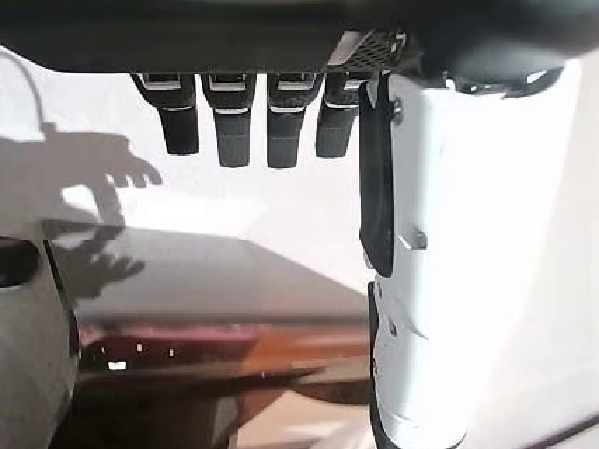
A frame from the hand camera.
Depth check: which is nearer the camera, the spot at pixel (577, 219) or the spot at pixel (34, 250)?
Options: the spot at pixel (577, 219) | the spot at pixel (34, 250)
the spot at pixel (34, 250)
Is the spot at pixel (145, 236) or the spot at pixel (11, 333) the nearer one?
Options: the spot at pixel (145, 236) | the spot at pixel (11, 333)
the spot at pixel (11, 333)
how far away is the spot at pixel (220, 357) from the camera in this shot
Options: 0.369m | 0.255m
0.255m
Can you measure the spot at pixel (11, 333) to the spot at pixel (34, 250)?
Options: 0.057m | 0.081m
0.081m
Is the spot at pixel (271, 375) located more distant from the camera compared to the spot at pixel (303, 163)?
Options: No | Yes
No
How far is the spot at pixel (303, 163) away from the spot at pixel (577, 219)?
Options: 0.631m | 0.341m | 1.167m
0.631m
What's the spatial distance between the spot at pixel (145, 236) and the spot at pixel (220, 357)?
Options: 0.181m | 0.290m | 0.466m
0.290m
